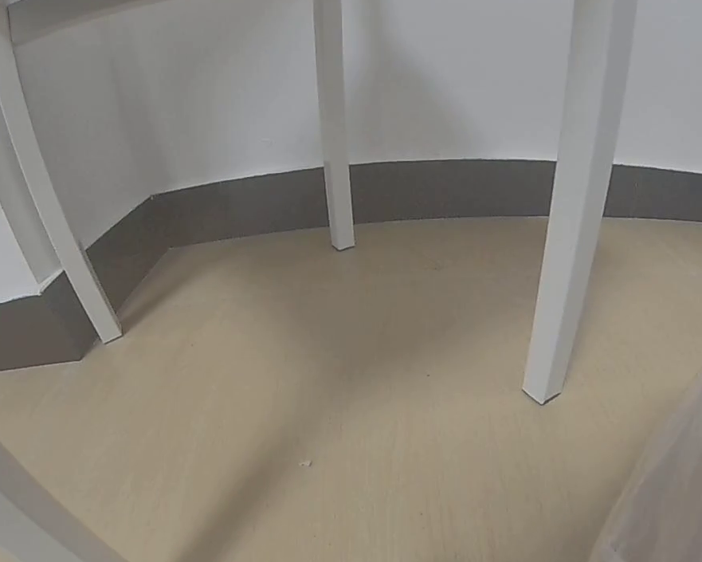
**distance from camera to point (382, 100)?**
23.5 inches

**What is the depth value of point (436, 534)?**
8.8 inches

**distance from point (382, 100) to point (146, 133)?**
14.1 inches

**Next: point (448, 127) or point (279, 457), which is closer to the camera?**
point (279, 457)

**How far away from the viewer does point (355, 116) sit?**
24.0 inches

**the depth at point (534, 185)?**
24.8 inches

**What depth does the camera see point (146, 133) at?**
24.8 inches

